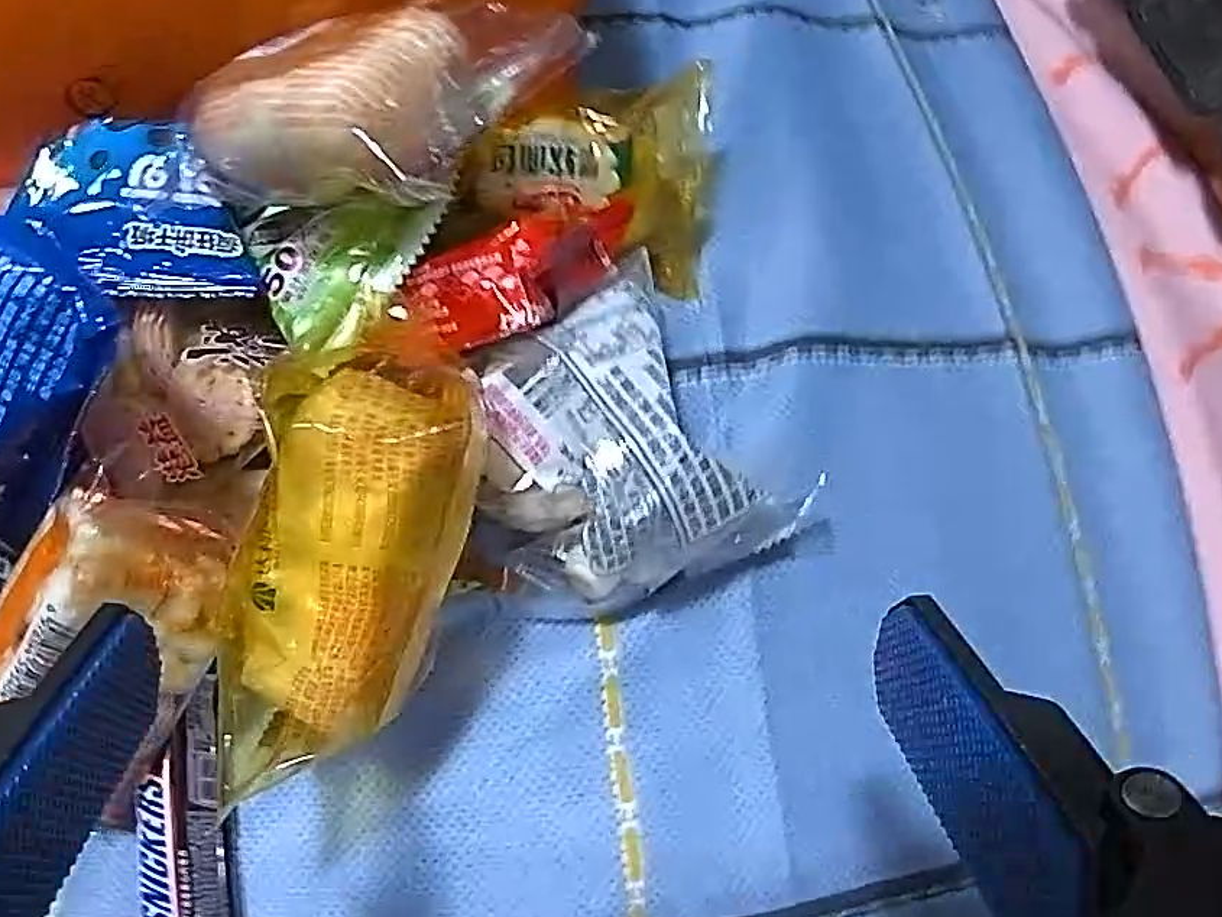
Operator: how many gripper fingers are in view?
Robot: there are two gripper fingers in view.
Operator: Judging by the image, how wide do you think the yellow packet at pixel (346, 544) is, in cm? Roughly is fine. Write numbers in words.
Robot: four centimetres
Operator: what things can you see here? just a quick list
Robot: wrapped snacks, striped cloth, gripper fingers
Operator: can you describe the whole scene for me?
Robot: a pile of snacks in shiny, colourful wrappers sits on a light blue cloth with dark and yellow lines. a gripper reaches in from the bottom of the view, and there's something orange behind the pile and a pink edge on the right.
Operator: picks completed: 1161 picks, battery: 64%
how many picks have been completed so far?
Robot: 1161 picks
